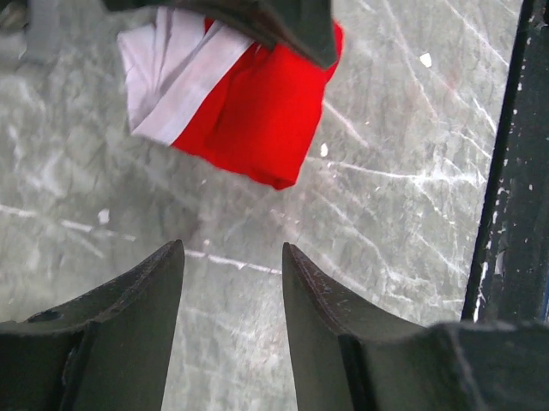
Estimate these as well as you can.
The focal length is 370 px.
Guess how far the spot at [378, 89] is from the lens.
Approximately 26.2 cm.
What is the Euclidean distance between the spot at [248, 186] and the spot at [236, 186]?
Approximately 0.8 cm.
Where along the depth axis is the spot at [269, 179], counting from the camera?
Approximately 20.9 cm.
